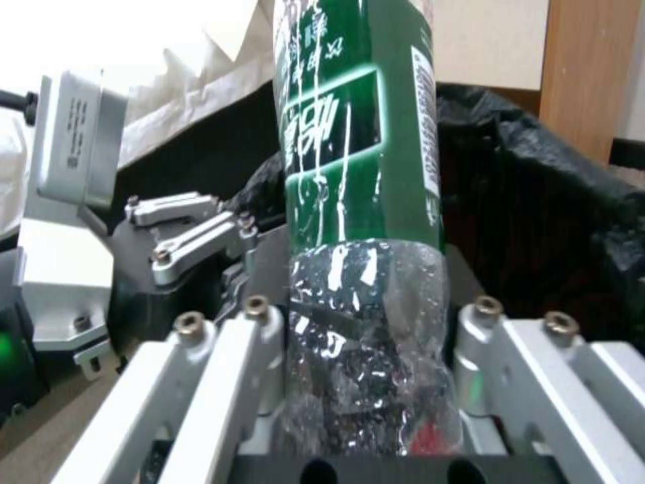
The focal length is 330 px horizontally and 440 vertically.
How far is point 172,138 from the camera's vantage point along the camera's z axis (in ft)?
1.84

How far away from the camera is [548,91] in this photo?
0.44 meters

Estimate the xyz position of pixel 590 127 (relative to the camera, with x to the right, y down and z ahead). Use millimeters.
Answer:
(461, -151, 561)

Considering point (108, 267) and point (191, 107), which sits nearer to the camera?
point (108, 267)

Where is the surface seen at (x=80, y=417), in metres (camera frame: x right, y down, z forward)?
(-0.521, 0.279, 0.700)

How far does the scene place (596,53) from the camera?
50.0 centimetres

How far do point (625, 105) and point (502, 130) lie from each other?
0.78 m

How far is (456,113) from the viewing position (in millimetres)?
184

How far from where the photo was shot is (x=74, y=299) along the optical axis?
0.459 ft

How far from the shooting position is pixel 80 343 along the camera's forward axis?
14.2 cm

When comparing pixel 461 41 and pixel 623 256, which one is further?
pixel 461 41

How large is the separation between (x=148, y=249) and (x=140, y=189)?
450 millimetres

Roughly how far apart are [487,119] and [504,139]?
1.2cm

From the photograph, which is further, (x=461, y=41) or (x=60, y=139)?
(x=461, y=41)

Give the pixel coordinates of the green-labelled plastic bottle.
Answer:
(356, 169)

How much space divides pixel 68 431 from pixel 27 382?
72.4 centimetres

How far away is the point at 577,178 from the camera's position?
0.15 metres

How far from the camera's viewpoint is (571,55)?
45.0cm
